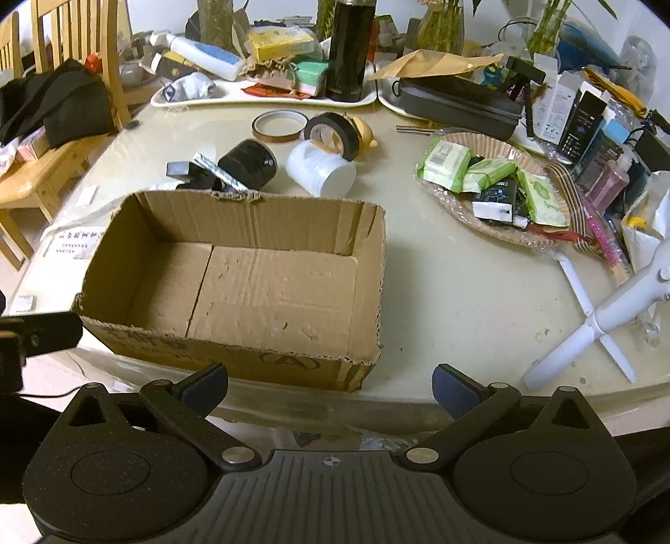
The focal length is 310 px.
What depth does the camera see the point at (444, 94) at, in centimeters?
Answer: 38.7 cm
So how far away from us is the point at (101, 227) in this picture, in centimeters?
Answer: 31.2 cm
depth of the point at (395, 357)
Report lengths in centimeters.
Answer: 26.5 cm
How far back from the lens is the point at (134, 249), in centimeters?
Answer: 25.8 cm
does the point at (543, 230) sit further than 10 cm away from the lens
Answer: yes
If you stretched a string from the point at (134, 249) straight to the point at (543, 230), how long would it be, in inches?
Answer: 18.5 in
